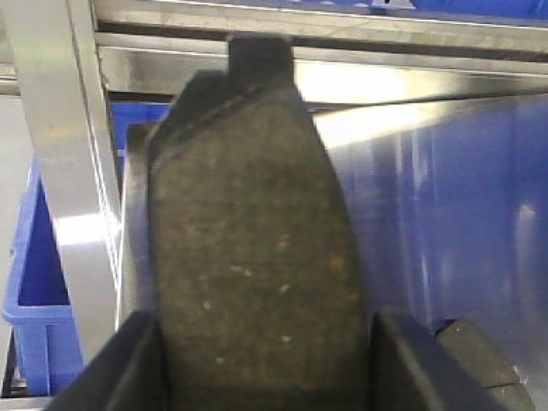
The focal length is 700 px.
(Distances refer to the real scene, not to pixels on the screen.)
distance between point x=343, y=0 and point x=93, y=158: 304 mm
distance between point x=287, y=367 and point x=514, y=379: 300 mm
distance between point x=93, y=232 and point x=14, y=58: 181 mm
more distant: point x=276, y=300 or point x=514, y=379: point x=514, y=379
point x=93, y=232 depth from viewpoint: 647 mm
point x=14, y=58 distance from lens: 535 mm
